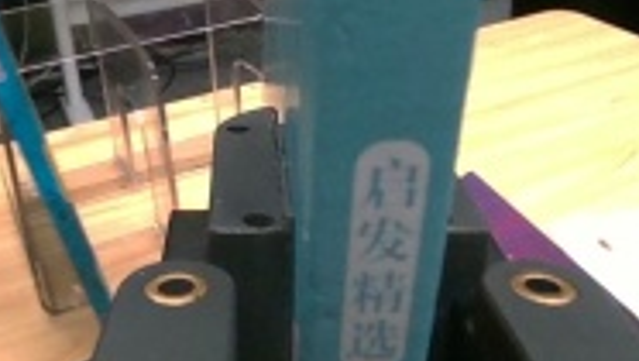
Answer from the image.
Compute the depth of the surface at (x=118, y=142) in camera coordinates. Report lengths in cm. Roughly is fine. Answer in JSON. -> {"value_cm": 53}
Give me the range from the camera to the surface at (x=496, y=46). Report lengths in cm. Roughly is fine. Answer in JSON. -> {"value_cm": 69}
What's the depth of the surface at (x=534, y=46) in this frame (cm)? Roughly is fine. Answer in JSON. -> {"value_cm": 69}
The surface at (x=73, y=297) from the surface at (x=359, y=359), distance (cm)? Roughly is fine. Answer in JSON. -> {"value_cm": 36}
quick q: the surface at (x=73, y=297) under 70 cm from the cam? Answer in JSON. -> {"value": true}
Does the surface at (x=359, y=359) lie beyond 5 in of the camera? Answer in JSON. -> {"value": false}
